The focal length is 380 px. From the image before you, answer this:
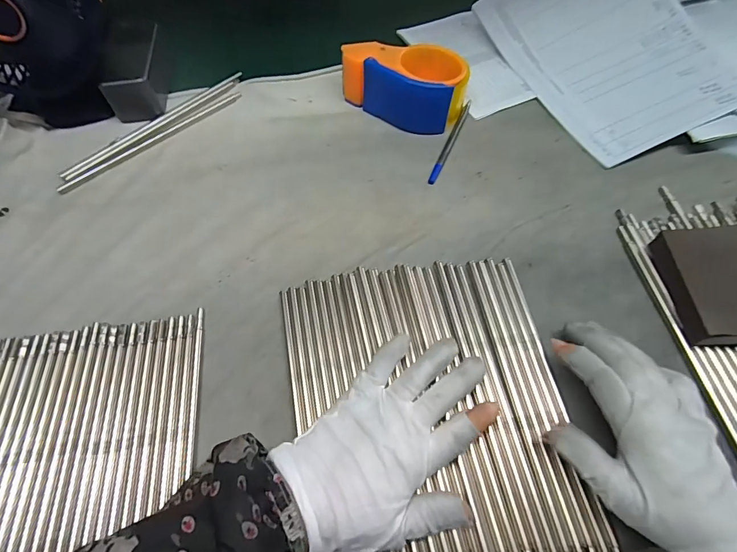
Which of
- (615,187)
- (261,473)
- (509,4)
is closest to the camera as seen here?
(261,473)

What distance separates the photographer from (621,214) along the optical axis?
1.237 ft

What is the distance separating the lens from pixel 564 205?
0.39 m

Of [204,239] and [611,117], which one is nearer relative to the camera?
[204,239]

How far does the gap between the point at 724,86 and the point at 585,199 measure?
0.735ft

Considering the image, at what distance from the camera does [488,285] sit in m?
0.34

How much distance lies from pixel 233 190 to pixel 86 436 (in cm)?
24.8

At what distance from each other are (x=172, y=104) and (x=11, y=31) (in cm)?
14.8

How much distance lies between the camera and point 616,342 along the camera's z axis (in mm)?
278

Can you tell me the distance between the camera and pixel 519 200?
0.39 meters

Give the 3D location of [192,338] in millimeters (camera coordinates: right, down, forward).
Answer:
(-147, 52, 322)

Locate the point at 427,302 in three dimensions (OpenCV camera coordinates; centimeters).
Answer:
(5.1, 2.3, 33.1)

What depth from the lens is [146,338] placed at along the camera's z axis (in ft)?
1.06

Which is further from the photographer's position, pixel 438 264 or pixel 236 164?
pixel 236 164

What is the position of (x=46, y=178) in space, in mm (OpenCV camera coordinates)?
(-345, -104, 413)

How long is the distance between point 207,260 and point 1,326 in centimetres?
18.6

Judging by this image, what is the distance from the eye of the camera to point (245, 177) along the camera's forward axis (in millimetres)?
413

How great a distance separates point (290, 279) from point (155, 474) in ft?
0.58

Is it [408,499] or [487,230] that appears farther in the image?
[487,230]

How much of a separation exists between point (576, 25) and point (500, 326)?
42.9cm

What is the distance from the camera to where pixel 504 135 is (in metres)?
0.44

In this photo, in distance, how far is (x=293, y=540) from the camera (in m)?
0.20

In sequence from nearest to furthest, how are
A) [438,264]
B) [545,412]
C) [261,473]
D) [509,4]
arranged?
[261,473]
[545,412]
[438,264]
[509,4]
